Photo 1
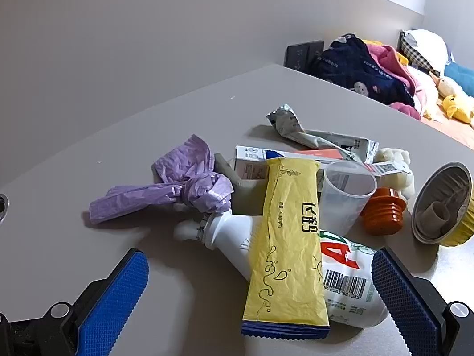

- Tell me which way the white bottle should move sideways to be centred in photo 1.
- Left
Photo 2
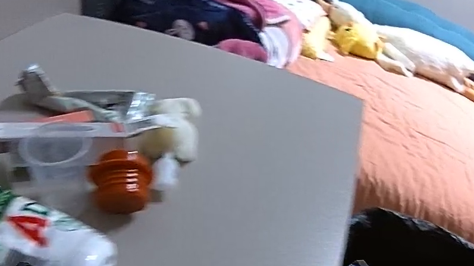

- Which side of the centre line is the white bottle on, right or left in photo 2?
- Left
